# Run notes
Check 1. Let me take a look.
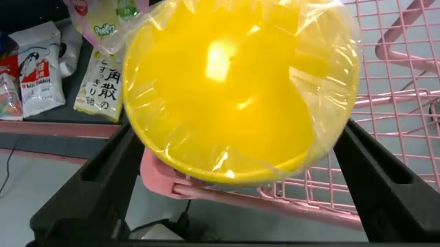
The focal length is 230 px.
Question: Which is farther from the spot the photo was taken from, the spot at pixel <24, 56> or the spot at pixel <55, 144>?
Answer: the spot at pixel <55, 144>

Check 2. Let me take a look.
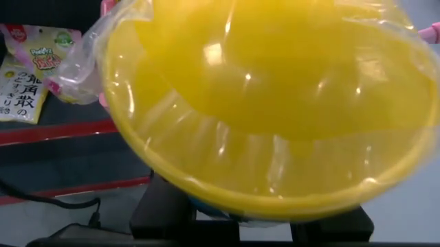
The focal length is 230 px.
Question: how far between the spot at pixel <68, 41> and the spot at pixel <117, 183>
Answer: 0.616 m

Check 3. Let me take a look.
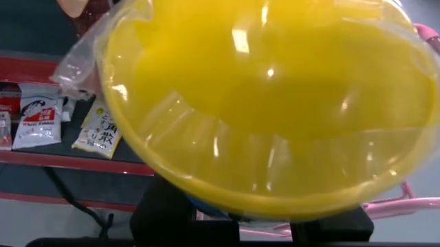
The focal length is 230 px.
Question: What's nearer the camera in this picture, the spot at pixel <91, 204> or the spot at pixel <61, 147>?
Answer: the spot at pixel <61, 147>

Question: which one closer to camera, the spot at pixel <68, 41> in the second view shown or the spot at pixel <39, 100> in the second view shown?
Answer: the spot at pixel <68, 41> in the second view shown

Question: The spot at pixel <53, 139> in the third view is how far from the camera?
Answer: 0.710 m

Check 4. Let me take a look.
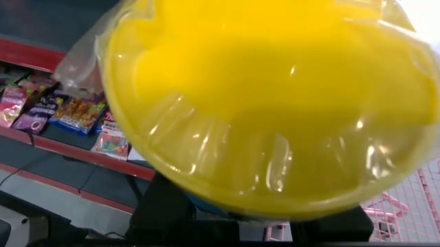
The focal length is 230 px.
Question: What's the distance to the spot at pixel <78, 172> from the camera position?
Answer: 1.129 m

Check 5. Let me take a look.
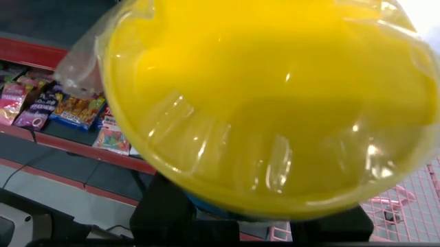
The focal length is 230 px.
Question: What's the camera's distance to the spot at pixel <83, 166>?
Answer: 1.139 m

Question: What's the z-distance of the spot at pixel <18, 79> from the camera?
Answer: 0.885 m

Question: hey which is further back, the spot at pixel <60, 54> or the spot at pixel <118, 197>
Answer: the spot at pixel <118, 197>

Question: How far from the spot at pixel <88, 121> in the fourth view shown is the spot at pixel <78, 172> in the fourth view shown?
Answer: 0.499 m

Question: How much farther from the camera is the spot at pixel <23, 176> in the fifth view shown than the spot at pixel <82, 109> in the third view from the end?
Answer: 0.398 m

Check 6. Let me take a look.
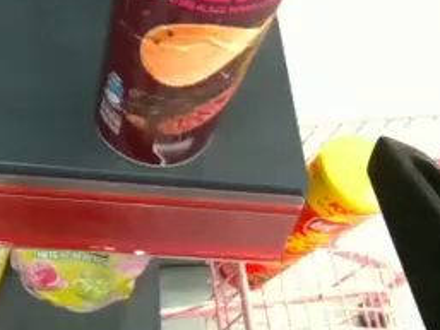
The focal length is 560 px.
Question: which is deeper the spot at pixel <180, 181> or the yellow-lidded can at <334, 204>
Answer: the yellow-lidded can at <334, 204>

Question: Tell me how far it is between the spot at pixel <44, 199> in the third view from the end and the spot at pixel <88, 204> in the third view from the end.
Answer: 0.227 m

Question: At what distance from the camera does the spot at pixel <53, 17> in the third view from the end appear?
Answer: 0.461 m

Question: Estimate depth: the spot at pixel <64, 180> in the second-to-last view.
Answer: 1.130 m

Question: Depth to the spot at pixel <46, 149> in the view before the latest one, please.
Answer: 1.192 m

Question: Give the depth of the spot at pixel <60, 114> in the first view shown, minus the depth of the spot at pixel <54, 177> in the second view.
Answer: -0.385 m

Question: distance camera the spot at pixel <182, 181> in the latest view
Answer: 0.291 m

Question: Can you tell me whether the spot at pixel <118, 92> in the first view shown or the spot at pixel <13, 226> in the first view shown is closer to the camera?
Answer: the spot at pixel <118, 92> in the first view shown

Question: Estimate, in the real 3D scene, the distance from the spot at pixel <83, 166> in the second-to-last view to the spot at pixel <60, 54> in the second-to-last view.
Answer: 0.936 m

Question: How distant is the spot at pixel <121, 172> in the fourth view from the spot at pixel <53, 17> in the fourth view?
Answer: 0.828 m

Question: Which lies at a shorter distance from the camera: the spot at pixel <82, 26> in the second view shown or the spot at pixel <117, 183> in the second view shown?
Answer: the spot at pixel <82, 26> in the second view shown

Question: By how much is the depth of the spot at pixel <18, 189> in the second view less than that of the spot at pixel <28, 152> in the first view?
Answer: 0.228 m

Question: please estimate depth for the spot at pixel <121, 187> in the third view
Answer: 1.049 m

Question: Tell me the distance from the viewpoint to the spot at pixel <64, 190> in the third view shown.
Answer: 1.035 m

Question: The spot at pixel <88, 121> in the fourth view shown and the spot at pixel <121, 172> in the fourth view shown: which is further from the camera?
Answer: the spot at pixel <121, 172> in the fourth view shown

